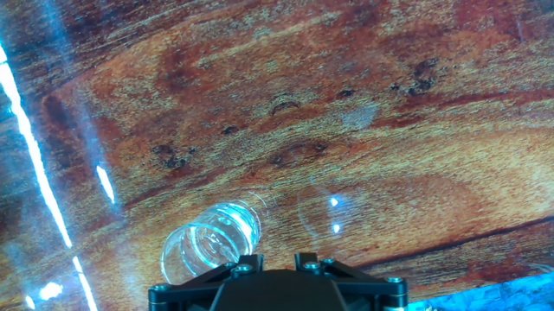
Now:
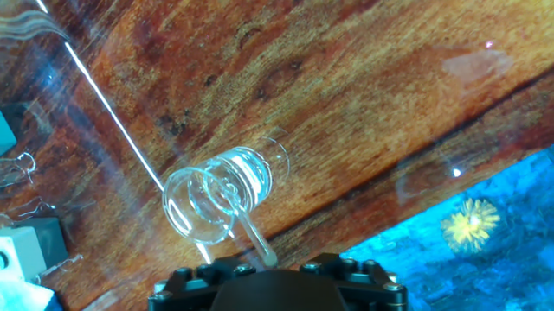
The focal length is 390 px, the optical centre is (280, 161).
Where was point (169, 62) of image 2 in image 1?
[191, 98]
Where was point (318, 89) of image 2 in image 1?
[334, 176]
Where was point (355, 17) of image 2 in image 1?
[387, 129]
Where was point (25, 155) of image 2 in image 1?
out of view
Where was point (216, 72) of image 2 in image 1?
[239, 125]
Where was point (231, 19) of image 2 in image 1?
[273, 85]
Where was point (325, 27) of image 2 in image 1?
[358, 127]
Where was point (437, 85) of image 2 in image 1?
[435, 209]
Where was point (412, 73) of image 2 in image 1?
[418, 192]
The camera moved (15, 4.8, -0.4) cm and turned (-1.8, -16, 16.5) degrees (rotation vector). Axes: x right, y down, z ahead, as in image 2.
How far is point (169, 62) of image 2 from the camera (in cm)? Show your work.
Same point in image 1: (191, 98)
Lens distortion: small
With the camera's turn undone = (191, 98) rotated by (1.8, 16, -16.5) degrees = (284, 99)
Disparity in x = 284 - 169 = 115 px
Pixels from centre = 284 - 280 = 4 px
Depth = (focal length * move right - pixels from centre * move ahead) / disparity = (390 * 15 - 4 * (-0.4)) / 115 = (5850 - (-1.6)) / 115 = 5851.6 / 115 = 50.9 cm
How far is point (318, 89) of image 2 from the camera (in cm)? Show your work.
Same point in image 1: (334, 176)
Lens distortion: small
With the camera's turn undone = (334, 176) rotated by (1.8, 16, -16.5) degrees = (452, 131)
Disparity in x = 452 - 318 = 134 px
Pixels from centre = 452 - 280 = 172 px
Depth = (focal length * move right - pixels from centre * move ahead) / disparity = (390 * 15 - 172 * (-0.4)) / 134 = (5850 - (-68.8)) / 134 = 5918.8 / 134 = 44.2 cm
